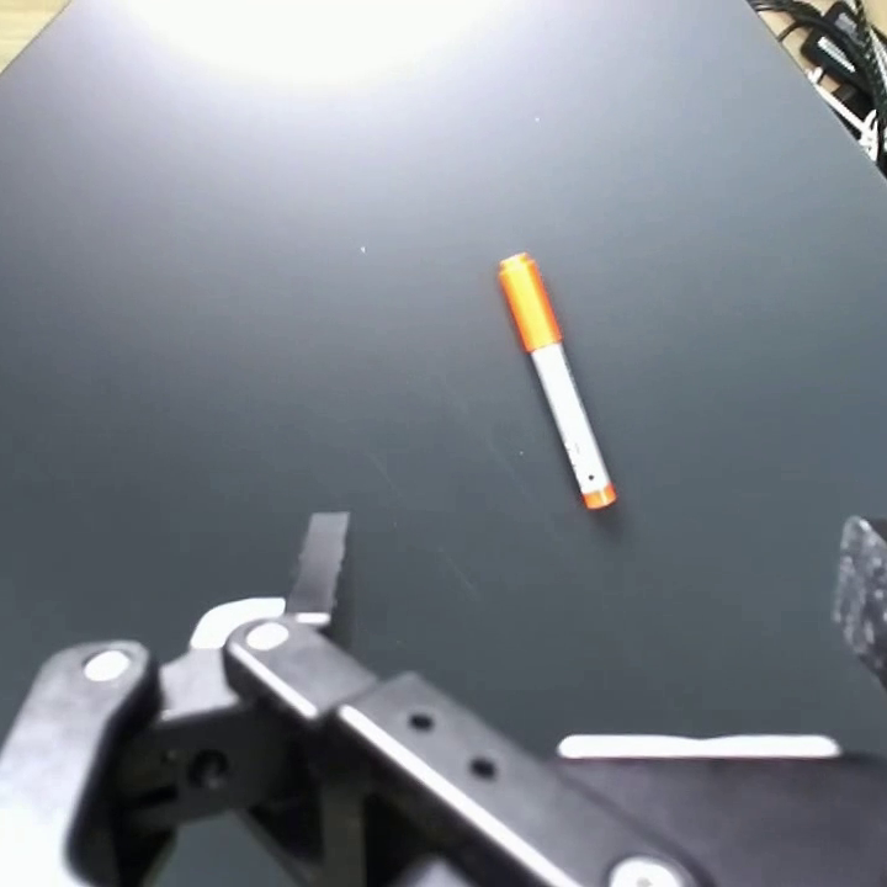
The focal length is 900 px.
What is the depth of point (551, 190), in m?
0.472
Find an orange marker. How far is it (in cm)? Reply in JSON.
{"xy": [556, 382], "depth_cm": 47.1}
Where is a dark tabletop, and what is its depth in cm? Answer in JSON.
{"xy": [131, 407], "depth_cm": 51.8}
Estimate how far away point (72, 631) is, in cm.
54.8
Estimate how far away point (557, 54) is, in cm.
46.1
